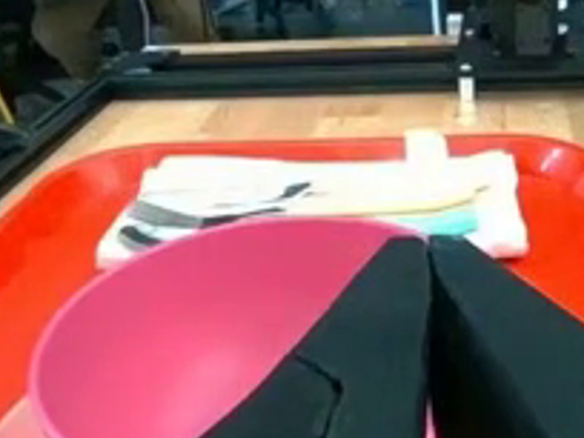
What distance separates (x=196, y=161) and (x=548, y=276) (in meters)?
0.243

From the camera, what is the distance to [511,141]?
1.930ft

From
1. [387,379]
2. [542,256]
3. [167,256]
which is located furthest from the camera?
[542,256]

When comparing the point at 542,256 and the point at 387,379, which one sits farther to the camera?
the point at 542,256

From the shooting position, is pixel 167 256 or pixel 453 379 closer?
pixel 453 379

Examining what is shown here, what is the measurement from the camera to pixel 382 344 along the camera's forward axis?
7.7cm

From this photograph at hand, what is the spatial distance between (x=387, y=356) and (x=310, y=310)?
289 millimetres

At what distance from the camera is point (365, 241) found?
0.357m

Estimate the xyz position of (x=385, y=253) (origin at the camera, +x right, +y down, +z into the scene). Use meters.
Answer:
(0.010, 0.004, 0.102)

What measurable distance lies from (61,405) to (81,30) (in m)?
2.610

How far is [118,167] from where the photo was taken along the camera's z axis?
2.067ft

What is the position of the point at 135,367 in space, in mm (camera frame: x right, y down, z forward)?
(-54, 52, 337)

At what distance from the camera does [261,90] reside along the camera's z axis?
799mm

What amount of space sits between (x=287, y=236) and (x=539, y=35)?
17.37 inches

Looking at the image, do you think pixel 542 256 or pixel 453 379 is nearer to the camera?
pixel 453 379

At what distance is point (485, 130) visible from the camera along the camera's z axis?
669 millimetres

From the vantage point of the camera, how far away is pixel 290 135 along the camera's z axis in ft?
2.291

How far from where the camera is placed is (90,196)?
612mm

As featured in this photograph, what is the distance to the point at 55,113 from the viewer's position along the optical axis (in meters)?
0.756

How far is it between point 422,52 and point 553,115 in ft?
0.554

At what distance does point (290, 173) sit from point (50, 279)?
0.518ft

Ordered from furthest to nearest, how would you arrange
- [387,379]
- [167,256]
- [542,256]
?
[542,256]
[167,256]
[387,379]

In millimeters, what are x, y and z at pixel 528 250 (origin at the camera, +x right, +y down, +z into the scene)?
(127, 16, 496)
